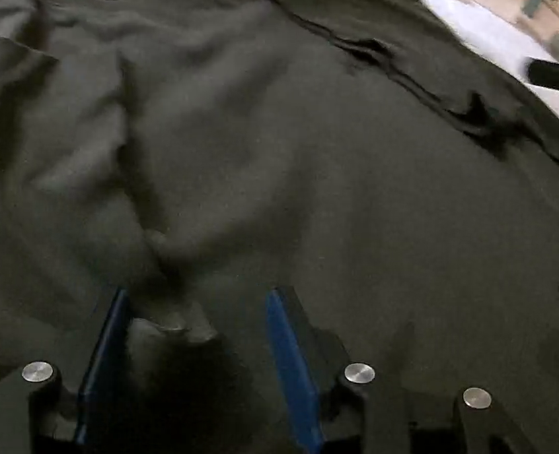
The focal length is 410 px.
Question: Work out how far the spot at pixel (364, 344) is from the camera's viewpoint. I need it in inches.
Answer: approximately 5 inches

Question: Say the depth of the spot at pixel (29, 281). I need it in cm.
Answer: approximately 11 centimetres

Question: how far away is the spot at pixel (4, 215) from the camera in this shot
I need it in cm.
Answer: approximately 12 centimetres

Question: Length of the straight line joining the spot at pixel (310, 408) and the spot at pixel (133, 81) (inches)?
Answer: approximately 6 inches

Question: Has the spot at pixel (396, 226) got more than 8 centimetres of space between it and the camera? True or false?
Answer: true

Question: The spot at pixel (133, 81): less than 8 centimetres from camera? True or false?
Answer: false

